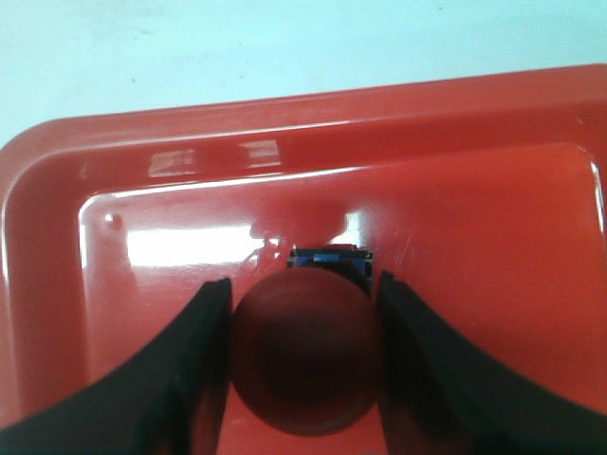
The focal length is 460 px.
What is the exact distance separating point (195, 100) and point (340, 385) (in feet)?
0.451

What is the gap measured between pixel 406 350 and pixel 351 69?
0.446 ft

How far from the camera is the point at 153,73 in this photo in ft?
0.650

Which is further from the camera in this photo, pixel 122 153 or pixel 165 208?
pixel 165 208

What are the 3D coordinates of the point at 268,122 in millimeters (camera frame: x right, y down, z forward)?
(-13, -30, 167)

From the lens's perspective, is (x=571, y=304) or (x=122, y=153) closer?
(x=122, y=153)

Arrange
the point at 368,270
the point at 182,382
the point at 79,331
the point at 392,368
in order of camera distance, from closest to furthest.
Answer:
the point at 182,382 < the point at 392,368 < the point at 368,270 < the point at 79,331

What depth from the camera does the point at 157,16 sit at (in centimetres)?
20.0

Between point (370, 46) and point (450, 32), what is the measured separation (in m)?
0.035

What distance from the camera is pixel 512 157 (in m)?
0.196

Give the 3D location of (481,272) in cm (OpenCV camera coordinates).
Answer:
(7.3, 2.7, 19.3)

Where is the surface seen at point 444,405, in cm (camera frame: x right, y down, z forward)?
(2.2, 3.1, 7.3)

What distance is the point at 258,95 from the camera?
19.7cm

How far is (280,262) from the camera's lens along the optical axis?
0.631 feet

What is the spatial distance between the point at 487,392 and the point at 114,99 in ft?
0.598

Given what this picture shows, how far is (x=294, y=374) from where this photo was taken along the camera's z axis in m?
0.103

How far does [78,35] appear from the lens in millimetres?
199

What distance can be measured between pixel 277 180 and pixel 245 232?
0.083 ft

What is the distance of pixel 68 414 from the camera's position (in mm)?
65

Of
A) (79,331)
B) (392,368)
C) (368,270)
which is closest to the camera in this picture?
(392,368)

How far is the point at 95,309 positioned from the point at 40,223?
0.135 ft

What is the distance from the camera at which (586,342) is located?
0.624 ft

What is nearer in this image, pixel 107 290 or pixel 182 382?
pixel 182 382
